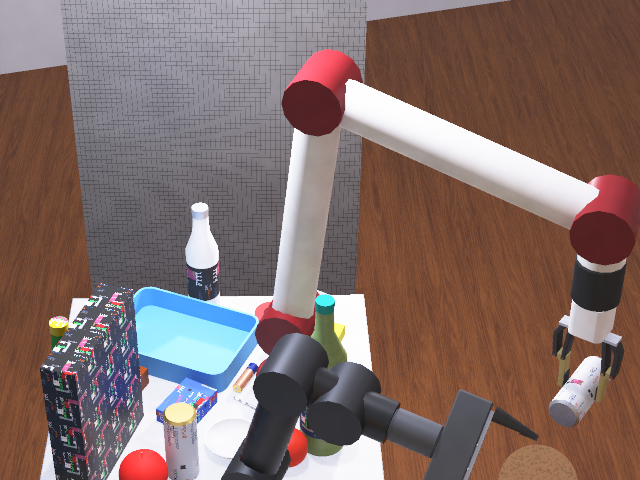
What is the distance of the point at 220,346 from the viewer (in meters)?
2.380

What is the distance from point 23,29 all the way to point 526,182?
350.0 centimetres

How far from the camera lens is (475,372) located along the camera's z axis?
3.691 meters

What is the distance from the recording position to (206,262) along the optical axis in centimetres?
237.7

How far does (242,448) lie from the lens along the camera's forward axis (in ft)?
6.160

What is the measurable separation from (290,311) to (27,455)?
1.508 metres

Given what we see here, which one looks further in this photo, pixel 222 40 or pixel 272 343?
pixel 222 40

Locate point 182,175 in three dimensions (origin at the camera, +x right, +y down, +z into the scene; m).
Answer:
(-0.283, -0.133, 2.686)

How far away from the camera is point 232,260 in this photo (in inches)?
110.98

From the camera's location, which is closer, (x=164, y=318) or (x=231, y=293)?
(x=164, y=318)

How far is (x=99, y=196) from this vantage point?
106.60 inches

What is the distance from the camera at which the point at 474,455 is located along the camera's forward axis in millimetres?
1732

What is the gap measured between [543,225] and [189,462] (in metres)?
2.429

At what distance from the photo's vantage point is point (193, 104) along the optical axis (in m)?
2.589

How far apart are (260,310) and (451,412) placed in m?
0.763

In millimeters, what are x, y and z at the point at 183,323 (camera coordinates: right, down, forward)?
(-255, 156, 2431)

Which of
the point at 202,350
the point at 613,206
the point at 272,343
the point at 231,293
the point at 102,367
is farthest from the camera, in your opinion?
the point at 231,293
